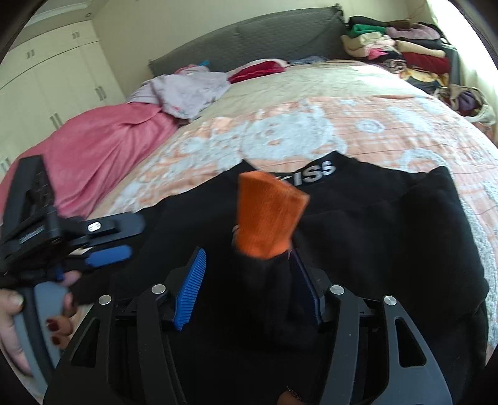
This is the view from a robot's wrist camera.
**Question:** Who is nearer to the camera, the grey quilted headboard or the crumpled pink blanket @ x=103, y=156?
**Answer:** Depth-wise, of the grey quilted headboard and the crumpled pink blanket, the nearer is the crumpled pink blanket.

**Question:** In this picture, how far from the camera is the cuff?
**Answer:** From the viewpoint of this photo, the cuff is 5.4 in away.

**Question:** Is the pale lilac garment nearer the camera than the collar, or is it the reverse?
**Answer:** In this photo, of the pale lilac garment and the collar, the one closer to the camera is the collar.

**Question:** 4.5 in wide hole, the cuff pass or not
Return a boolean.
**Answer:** true

